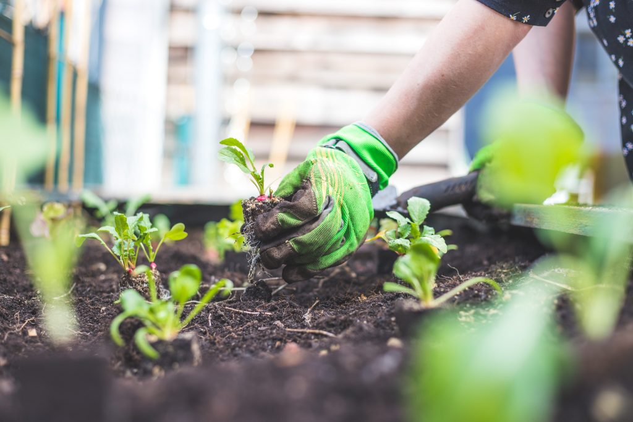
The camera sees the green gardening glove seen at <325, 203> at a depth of 25.0 inches.
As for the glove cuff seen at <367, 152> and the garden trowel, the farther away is the garden trowel.
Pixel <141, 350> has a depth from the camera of 19.7 inches.
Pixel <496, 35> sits 24.9 inches from the camera.
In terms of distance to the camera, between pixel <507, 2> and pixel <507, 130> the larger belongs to pixel <507, 2>.
